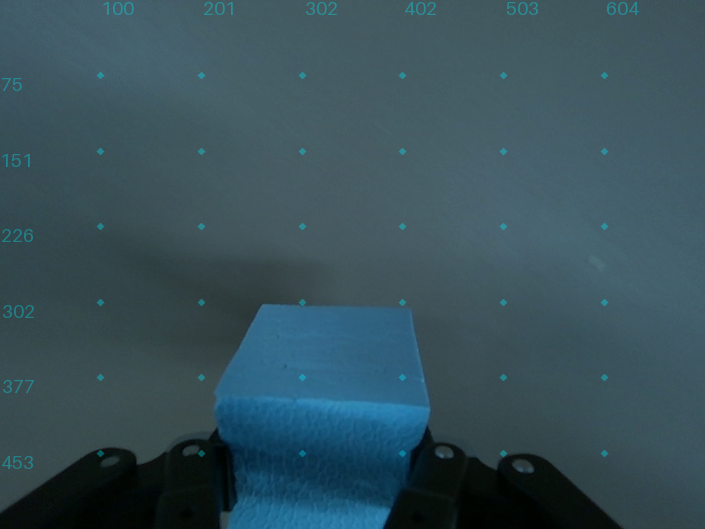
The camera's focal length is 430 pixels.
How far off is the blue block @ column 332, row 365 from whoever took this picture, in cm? Approximately 12.4 cm.
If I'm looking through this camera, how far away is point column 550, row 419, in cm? I'd say 27.1 cm.
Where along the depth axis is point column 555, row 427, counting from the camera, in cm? Close to 27.3 cm.
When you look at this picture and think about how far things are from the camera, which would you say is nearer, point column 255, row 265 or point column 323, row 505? Point column 323, row 505, by the look of it.
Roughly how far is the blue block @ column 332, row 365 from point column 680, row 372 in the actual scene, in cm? Approximately 26.3 cm.
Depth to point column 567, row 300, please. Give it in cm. Depth: 25.6 cm.
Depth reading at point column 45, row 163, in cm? Roughly 22.2 cm from the viewpoint.
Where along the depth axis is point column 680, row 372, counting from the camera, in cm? Roughly 27.1 cm.
